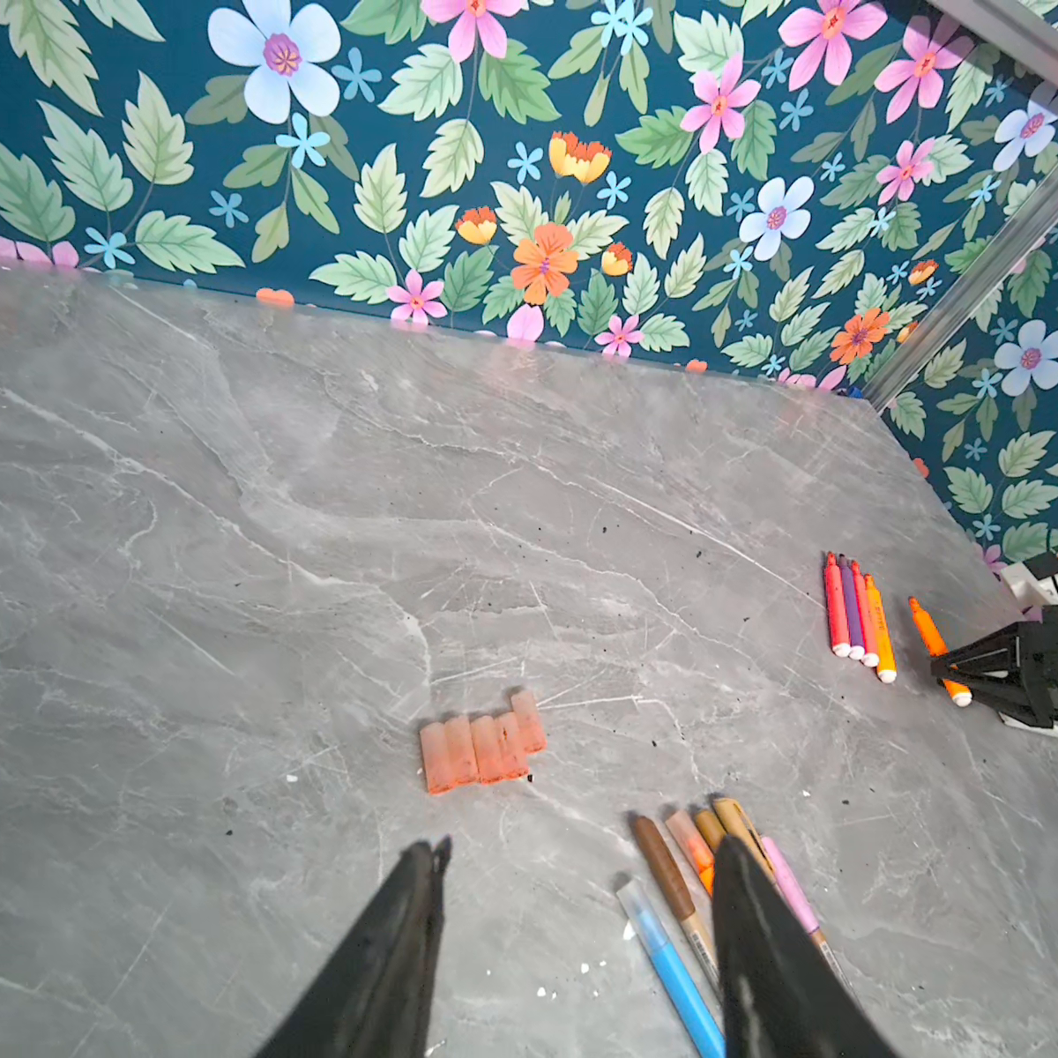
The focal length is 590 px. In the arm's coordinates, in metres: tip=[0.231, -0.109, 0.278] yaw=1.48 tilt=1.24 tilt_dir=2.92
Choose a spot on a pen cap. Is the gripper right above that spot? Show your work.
Pen cap: at (652, 846)
Spot straight below the gripper: (378, 1034)
Gap right in the picture ≈ 0.145 m
Gap up in the picture ≈ 0.090 m
Picture right, in the arm's axes = (cos(yaw), sin(yaw)) = (cos(1.48), sin(1.48)) = (0.091, 0.996)
Picture up, in the arm's axes = (-sin(yaw), cos(yaw)) = (-0.996, 0.091)
Move = gap right × picture right + gap up × picture up = 0.145 × (0.091, 0.996) + 0.090 × (-0.996, 0.091) = (-0.076, 0.153) m
Goal = tip + move = (0.231, -0.109) + (-0.076, 0.153) = (0.155, 0.044) m
Distance to move = √((-0.076)² + 0.153²) = 0.171 m
Lined up (within 0.02 m)? 0.171 ≥ 0.02, so no
